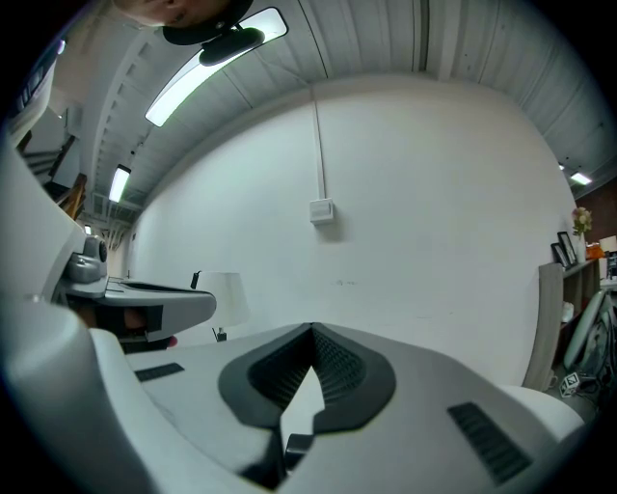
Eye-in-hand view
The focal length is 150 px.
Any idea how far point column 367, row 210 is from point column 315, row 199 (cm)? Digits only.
20.8
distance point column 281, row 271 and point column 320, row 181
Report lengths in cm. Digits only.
39.8
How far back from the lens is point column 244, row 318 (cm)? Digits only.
43.5
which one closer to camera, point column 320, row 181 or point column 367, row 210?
point column 367, row 210
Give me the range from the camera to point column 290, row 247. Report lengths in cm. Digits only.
57.2
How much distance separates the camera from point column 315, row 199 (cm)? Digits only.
56.7
